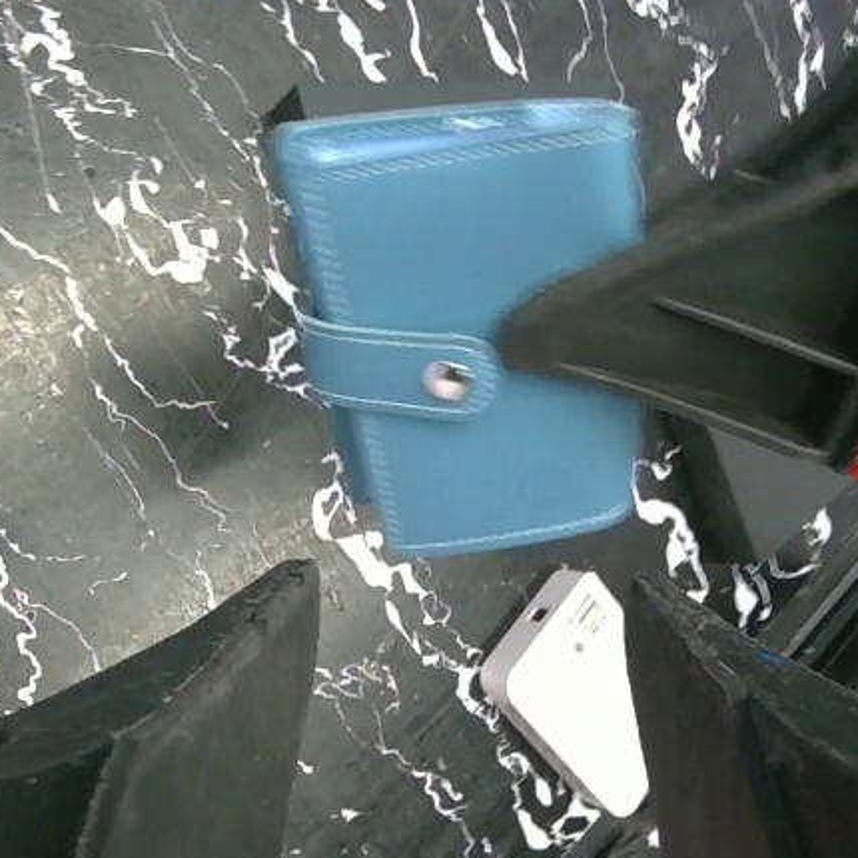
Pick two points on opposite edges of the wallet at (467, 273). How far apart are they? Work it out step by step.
Actual size ≈ 11.0 cm
Endpoints: (451, 107), (496, 548)
Size in pixels = √((496 - 451)² + (548 - 107)²) = 443 px
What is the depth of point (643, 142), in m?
0.45
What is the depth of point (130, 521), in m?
0.31
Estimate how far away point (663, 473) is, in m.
0.45
